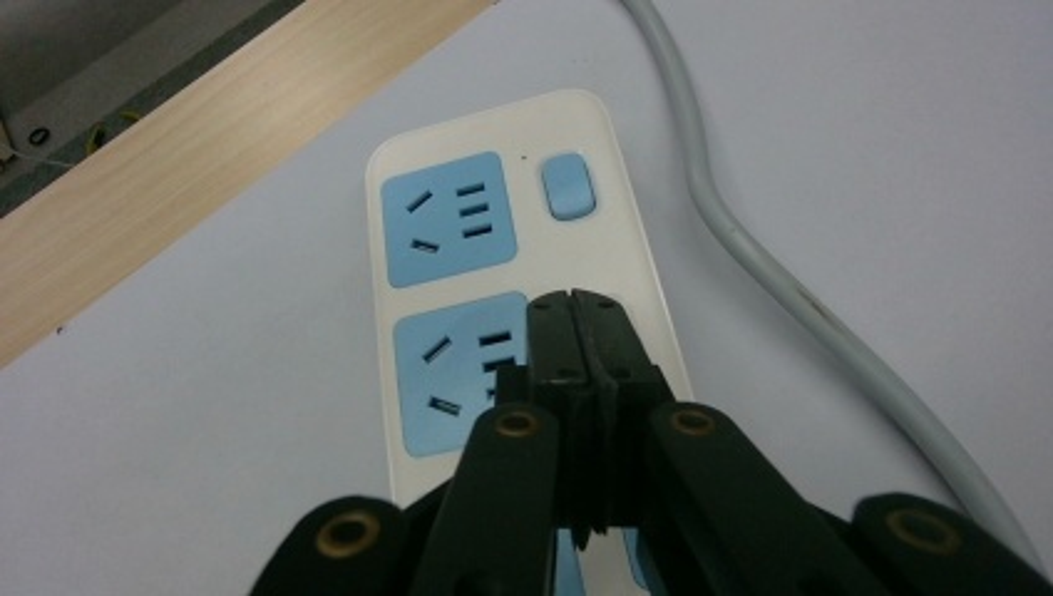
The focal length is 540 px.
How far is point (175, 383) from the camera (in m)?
0.174
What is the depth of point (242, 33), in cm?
129.7
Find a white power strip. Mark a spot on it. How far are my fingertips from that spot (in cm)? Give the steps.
Where the fingertips would meet: at (575, 329), depth ~ 11.2 cm
White power strip: at (522, 286), depth ~ 13.2 cm
Ahead = object depth - fingertip depth = 13.2 - 11.2 = 2.0 cm
Right of the fingertips ~ -1.1 cm
Down from the fingertips ~ -0.9 cm
Total distance = sqrt(ahead**2 + right**2 + down**2) = sqrt(2.0**2 + (-1.1)**2 + (-0.9)**2) = 2.5 cm
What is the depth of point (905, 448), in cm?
13.1
